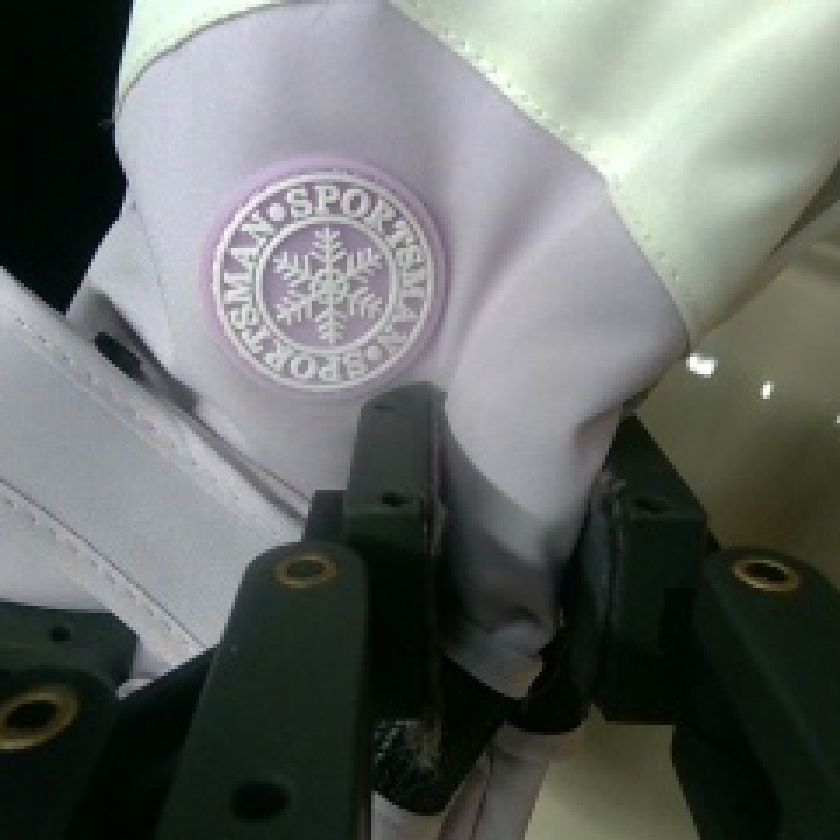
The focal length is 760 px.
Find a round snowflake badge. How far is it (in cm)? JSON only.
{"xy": [323, 278], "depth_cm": 8.9}
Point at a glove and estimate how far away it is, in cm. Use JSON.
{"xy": [498, 526], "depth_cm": 8.8}
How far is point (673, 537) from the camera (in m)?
0.08
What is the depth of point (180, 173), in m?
0.09
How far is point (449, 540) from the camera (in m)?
0.09
